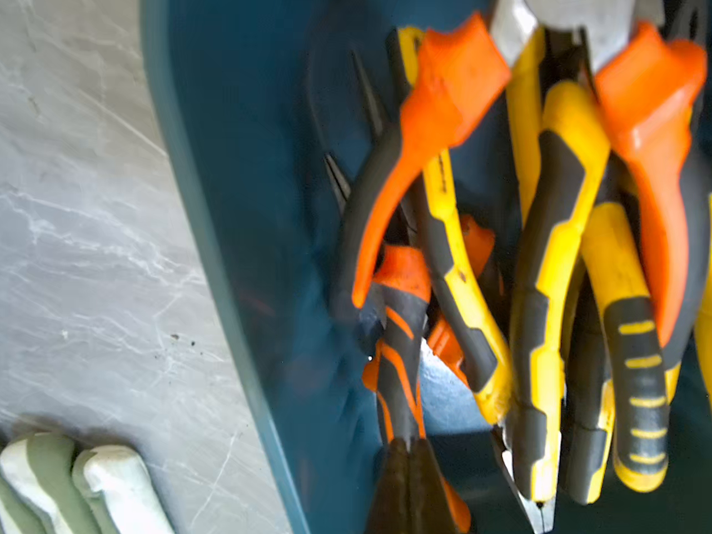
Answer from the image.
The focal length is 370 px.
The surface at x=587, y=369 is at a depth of 5 inches.
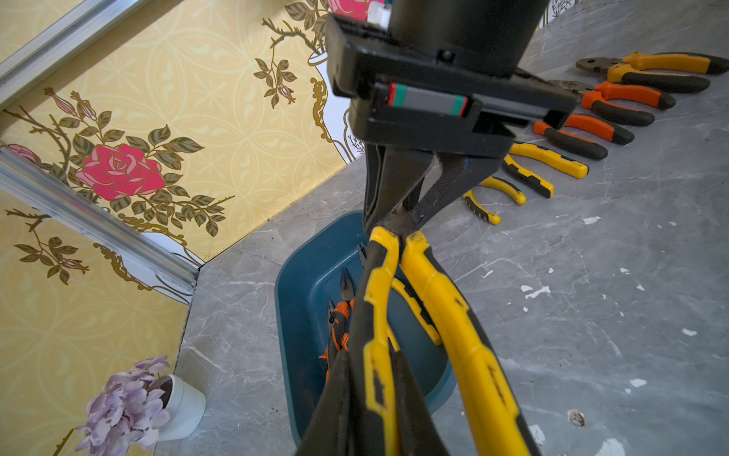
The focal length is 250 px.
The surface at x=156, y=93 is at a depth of 17 inches.
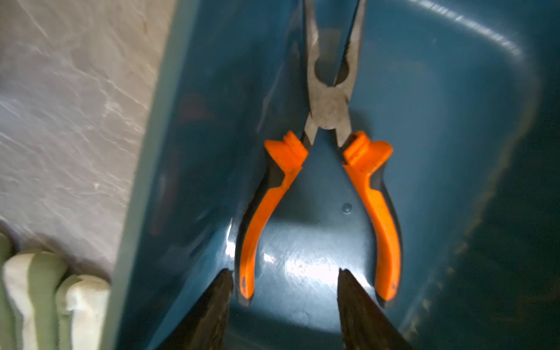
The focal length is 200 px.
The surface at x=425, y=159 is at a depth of 4 inches.
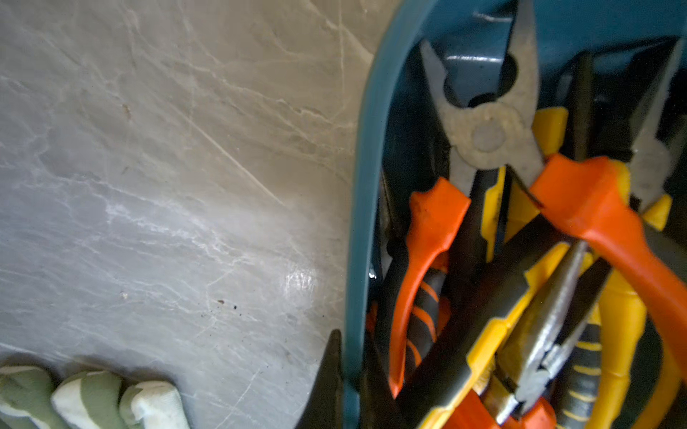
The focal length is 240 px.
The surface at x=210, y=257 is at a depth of 5 inches.
